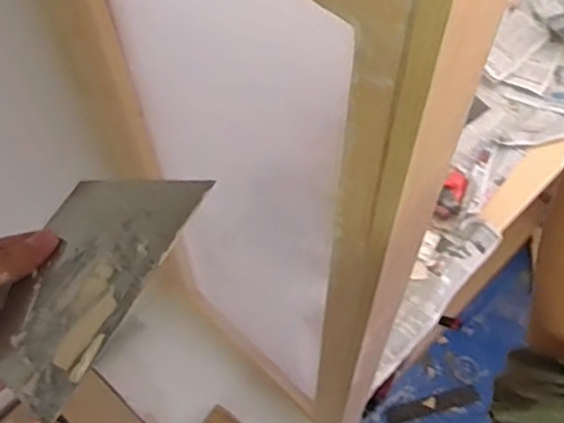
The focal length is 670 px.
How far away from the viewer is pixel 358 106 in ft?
1.63

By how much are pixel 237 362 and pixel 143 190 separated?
1.11 meters

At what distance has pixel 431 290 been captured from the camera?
148.4cm

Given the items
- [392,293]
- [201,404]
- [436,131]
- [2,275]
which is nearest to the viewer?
[2,275]

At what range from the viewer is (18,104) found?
99.6 centimetres

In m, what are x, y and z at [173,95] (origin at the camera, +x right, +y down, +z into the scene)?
(-0.182, -0.195, 1.136)

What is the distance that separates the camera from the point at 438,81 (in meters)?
0.40

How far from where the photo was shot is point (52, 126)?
41.18 inches

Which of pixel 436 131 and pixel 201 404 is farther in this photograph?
pixel 201 404

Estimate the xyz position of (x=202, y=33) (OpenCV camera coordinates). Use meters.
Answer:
(-0.126, -0.282, 1.080)

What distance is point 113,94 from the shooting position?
92.1 cm

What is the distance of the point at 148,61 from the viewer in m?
1.12

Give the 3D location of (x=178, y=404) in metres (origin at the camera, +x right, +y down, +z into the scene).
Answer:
(-0.219, 0.410, 1.407)

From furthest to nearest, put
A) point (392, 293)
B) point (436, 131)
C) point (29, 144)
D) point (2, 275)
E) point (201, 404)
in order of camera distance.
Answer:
point (201, 404) → point (29, 144) → point (392, 293) → point (436, 131) → point (2, 275)

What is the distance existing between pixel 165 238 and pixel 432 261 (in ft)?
4.06

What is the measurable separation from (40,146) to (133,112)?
186mm

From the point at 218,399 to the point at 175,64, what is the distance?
71.5 cm

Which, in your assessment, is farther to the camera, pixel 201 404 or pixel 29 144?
pixel 201 404

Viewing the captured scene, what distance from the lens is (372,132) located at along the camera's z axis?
0.50 metres

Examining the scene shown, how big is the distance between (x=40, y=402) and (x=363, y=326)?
19.29 inches

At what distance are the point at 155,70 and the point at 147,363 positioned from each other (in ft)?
2.11

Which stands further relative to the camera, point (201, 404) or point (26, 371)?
point (201, 404)

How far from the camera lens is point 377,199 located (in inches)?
21.36
